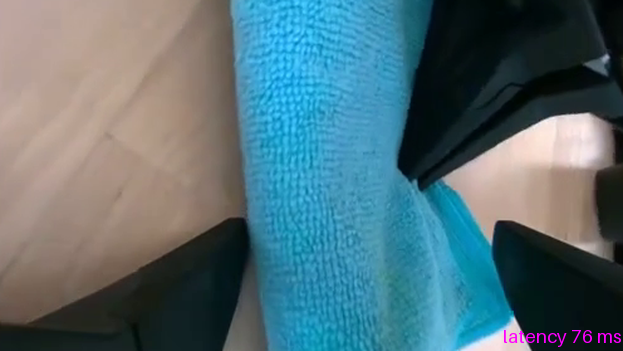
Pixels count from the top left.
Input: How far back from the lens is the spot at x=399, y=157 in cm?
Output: 12.8cm
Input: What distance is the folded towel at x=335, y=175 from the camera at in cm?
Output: 10.0cm
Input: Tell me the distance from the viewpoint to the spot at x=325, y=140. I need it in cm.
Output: 9.8cm
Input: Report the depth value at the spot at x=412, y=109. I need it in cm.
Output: 13.0cm
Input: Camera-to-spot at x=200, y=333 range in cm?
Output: 8.6cm
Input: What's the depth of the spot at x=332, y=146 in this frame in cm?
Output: 10.0cm
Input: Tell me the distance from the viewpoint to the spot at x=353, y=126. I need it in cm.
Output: 10.5cm
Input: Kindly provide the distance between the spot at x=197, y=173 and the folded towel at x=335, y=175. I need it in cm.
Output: 3.7cm
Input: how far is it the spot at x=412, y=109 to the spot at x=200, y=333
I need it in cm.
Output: 8.9cm
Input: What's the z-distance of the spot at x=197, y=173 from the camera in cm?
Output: 10.8cm
